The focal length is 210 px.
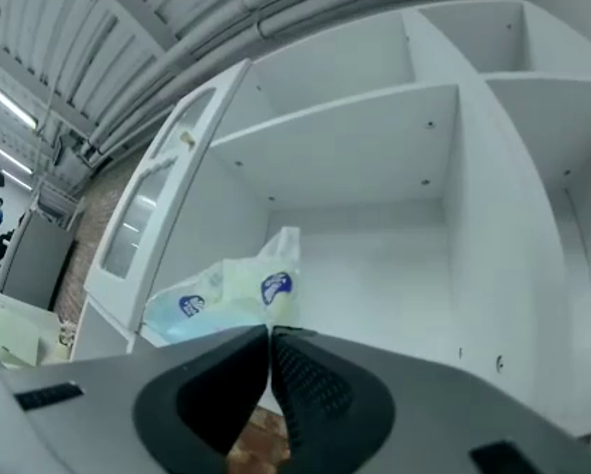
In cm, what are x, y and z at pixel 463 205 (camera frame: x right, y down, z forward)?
(22.0, -3.7, 24.5)

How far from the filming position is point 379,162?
31.2cm

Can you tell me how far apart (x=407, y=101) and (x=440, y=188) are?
0.192 m

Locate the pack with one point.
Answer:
(215, 292)

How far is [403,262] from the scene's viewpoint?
362 mm

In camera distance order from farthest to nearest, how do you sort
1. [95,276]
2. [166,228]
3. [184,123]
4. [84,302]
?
[84,302]
[184,123]
[95,276]
[166,228]

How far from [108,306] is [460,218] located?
541mm

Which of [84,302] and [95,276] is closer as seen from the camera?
[95,276]

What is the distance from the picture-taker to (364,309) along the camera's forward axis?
0.361m

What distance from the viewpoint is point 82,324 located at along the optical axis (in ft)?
1.041

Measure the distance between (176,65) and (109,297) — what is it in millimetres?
1646

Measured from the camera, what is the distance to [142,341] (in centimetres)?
23.0

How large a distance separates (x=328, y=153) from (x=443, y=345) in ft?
1.147

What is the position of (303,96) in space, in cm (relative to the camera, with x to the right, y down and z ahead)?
(2.8, -37.4, 50.7)

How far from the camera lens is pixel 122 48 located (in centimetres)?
98.7

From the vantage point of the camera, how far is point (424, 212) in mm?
372

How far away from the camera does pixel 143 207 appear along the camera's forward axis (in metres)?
0.352
